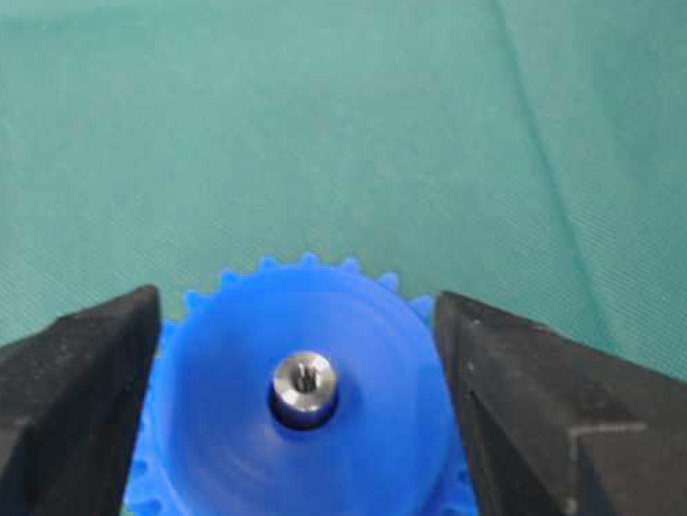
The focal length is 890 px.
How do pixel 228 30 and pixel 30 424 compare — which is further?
pixel 228 30

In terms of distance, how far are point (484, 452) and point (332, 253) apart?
10.8 centimetres

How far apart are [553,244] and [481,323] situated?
112 mm

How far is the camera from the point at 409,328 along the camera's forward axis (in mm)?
179

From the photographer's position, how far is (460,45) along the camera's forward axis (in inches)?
10.84

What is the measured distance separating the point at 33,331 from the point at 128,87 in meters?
0.082

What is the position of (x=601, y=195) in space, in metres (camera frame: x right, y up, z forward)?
(0.071, 0.017, 0.250)

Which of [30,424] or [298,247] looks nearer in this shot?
[30,424]

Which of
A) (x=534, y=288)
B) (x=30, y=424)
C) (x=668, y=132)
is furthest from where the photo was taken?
(x=668, y=132)

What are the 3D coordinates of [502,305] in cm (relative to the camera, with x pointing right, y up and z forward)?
(4.1, -1.2, 23.3)

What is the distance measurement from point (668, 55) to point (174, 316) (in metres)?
0.167

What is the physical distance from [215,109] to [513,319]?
0.495ft

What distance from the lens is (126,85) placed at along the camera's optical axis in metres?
0.265

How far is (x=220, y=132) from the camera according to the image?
0.846 feet

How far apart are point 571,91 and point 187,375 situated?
0.505ft

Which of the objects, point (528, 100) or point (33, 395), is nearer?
point (33, 395)

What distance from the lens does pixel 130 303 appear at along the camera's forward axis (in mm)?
138

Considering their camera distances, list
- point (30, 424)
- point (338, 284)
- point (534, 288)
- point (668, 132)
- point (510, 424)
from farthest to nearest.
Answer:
point (668, 132), point (534, 288), point (338, 284), point (510, 424), point (30, 424)

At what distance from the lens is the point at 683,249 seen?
242 mm

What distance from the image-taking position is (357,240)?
0.791ft

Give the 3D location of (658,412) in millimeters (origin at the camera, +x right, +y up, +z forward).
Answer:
(35, -17, 101)

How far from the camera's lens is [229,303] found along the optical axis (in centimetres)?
18.1

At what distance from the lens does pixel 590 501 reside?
95 millimetres
